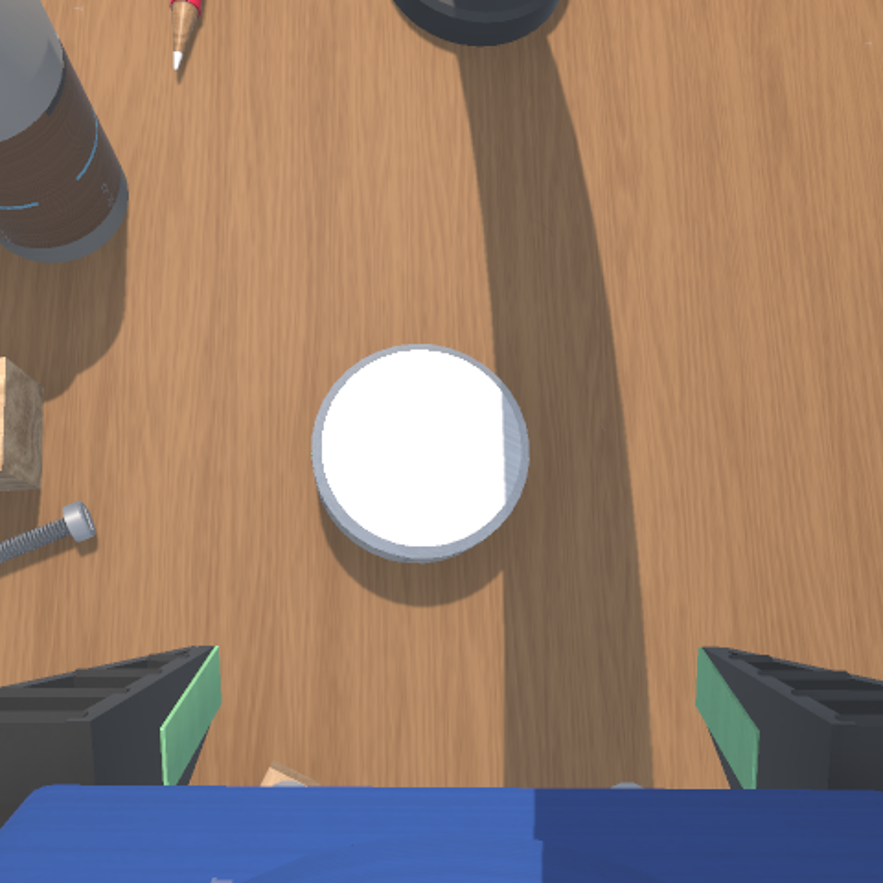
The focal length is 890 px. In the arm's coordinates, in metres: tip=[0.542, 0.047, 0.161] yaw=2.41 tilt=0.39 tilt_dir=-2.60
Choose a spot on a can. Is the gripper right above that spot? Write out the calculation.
Can: at (420, 453)
Going straight down, the gripper lands at: (390, 647)
Gap right in the image ≈ 0.008 m
Gap up in the image ≈ 0.073 m
Image right, in the arm's axes = (cos(yaw), sin(yaw)) = (cos(2.41), sin(2.41)) = (-0.744, 0.668)
Image up, in the arm's axes = (-sin(yaw), cos(yaw)) = (-0.668, -0.744)
Move = gap right × image right + gap up × image up = 0.008 × (-0.744, 0.668) + 0.073 × (-0.668, -0.744) = (-0.055, -0.049) m
Target = tip + move = (0.542, 0.047) + (-0.055, -0.049) = (0.487, -0.002) m
Distance to move = √((-0.055)² + (-0.049)²) = 0.074 m
Lined up (within 0.02 m)? 0.074 ≥ 0.02, so no
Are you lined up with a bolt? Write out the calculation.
Bolt: at (24, 543)
Going straight down, the gripper lands at: (390, 647)
Gap right in the image ≈ -0.142 m
Gap up in the image ≈ 0.039 m
Image right, in the arm's axes = (cos(yaw), sin(yaw)) = (cos(2.41), sin(2.41)) = (-0.744, 0.668)
Image up, in the arm's axes = (-sin(yaw), cos(yaw)) = (-0.668, -0.744)
Move = gap right × image right + gap up × image up = -0.142 × (-0.744, 0.668) + 0.039 × (-0.668, -0.744) = (0.080, -0.124) m
Target = tip + move = (0.542, 0.047) + (0.080, -0.124) = (0.622, -0.077) m
Distance to move = √(0.080² + (-0.124)²) = 0.148 m
Lined up (within 0.02 m)? 0.148 ≥ 0.02, so no
